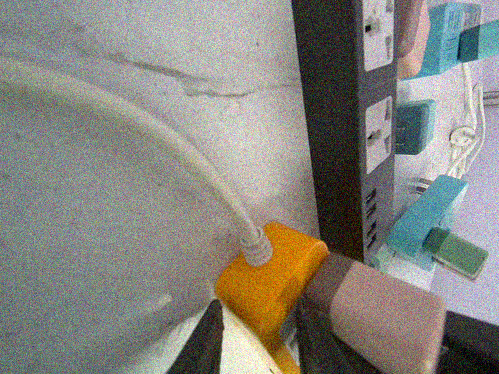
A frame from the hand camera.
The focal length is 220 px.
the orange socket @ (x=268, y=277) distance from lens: 9 centimetres
